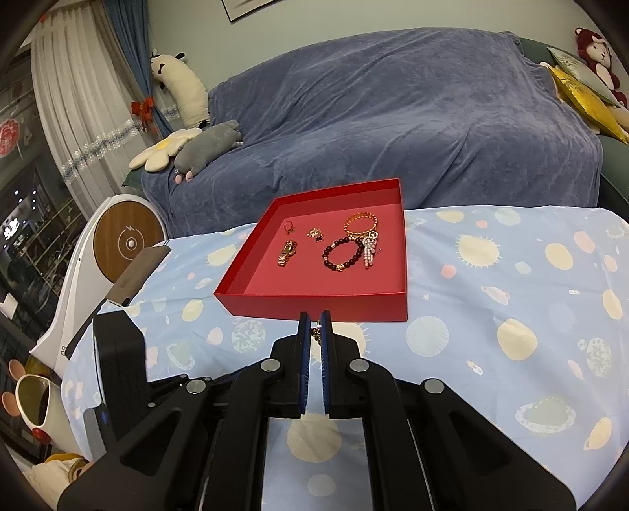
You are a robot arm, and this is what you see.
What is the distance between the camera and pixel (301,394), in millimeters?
69 mm
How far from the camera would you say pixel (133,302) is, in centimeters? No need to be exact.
43 cm
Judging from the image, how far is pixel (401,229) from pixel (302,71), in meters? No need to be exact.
1.20 m
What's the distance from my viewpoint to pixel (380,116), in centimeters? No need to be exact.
87 cm
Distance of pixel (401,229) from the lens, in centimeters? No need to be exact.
35 cm
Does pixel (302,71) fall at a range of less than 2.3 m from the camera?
Yes
